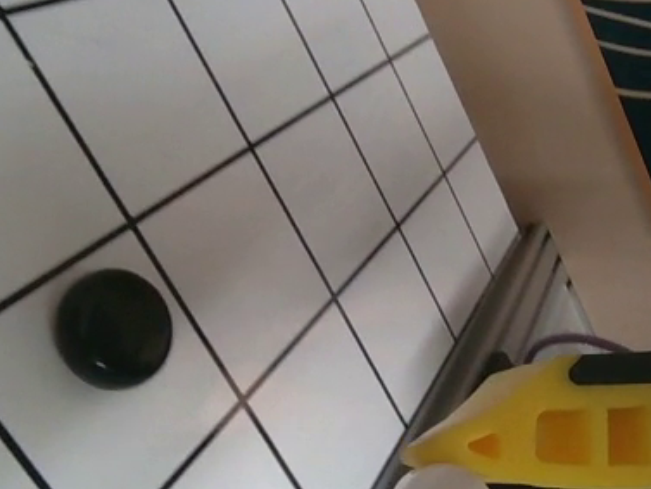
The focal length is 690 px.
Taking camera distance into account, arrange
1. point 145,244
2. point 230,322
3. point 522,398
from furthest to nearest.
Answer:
point 230,322 → point 145,244 → point 522,398

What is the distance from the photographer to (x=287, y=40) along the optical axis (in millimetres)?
441

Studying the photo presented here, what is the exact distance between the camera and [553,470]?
0.420ft

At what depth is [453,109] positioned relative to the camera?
0.609 meters

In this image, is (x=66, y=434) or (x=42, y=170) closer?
(x=66, y=434)

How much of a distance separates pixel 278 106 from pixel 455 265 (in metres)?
0.203

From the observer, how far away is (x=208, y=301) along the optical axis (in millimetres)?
331

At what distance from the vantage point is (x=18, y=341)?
0.255m

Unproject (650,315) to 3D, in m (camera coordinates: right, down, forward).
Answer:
(0.342, 0.075, 0.708)

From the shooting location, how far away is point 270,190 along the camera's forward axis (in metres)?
0.389

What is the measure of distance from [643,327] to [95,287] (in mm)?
626

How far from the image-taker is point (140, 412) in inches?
11.24

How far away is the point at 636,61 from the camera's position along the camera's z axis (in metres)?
0.607

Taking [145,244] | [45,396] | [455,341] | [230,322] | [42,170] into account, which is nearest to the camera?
[45,396]

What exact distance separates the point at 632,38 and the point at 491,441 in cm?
57.0

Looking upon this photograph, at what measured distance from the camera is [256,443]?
1.083 ft

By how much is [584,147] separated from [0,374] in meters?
0.573

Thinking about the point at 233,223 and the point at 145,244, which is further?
the point at 233,223

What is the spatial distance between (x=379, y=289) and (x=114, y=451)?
21.9 cm

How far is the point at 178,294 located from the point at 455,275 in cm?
27.1

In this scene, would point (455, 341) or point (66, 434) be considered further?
point (455, 341)

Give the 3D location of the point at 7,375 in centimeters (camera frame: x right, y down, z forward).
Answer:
(-11.6, 4.8, 24.8)

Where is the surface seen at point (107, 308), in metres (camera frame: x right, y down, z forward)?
(-0.085, 0.025, 0.267)
